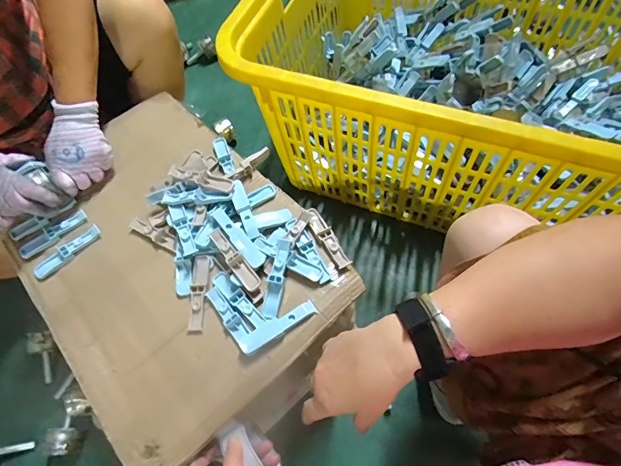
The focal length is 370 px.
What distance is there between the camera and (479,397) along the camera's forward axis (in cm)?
38.3

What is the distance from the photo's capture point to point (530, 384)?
0.350 meters

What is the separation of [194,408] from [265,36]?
24.88 inches

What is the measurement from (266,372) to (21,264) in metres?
0.404

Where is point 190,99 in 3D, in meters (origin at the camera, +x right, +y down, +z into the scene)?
(-0.373, -0.414, 1.167)

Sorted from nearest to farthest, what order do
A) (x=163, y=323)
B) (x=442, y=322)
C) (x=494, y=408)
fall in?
(x=442, y=322), (x=494, y=408), (x=163, y=323)

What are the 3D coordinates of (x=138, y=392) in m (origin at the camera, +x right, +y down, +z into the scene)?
(-0.204, 0.190, 0.446)

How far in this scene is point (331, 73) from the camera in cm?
96.3

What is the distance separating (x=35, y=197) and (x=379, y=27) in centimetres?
78.1

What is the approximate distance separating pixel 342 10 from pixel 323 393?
1029mm

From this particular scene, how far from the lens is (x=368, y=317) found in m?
0.790

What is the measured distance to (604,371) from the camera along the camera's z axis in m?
0.313

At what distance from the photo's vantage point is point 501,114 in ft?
2.315

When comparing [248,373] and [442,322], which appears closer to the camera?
[442,322]

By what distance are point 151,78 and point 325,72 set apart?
1.466 feet

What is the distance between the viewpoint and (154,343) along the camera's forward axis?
47.6 cm

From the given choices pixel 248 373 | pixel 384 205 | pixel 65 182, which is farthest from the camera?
pixel 384 205

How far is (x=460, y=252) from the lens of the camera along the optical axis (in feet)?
1.193

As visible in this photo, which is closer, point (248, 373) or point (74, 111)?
point (248, 373)

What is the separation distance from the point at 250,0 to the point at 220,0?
108.8cm

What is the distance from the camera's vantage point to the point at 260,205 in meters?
0.550

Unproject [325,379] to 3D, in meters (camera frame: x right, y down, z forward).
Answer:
(0.013, 0.132, 0.338)

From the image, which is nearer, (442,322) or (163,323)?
(442,322)
